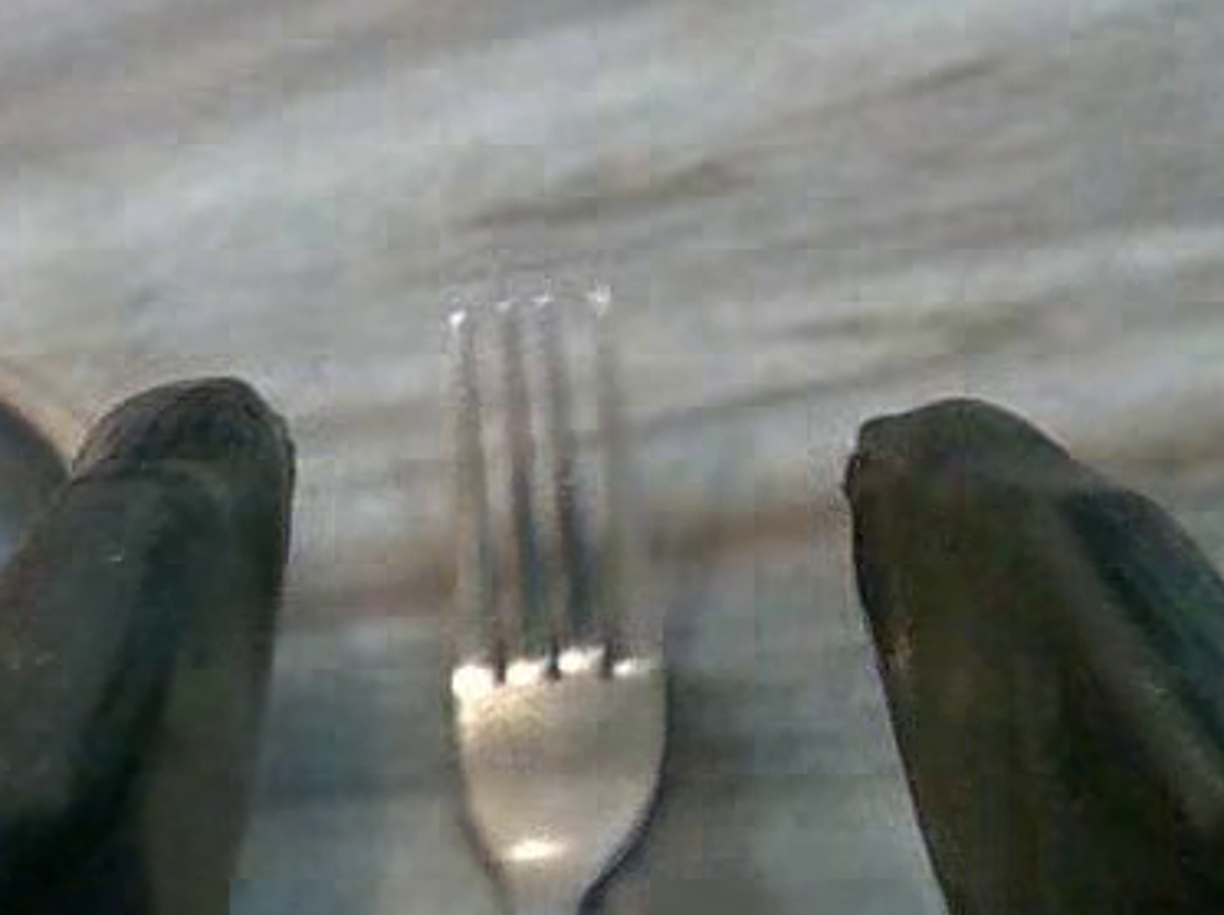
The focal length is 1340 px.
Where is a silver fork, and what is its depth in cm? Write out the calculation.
Pixel: (559, 687)
Opposite edges: (457, 742), (664, 742)
Size in pixels = 664 - 457 = 207 px
Real size ~ 2.2 cm
Distance from the camera = focal length * real size / size in pixels = 1340 * 2.2 / 207 = 14.2 cm
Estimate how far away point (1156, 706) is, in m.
0.06
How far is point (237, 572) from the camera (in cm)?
8.6
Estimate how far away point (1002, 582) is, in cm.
7.8
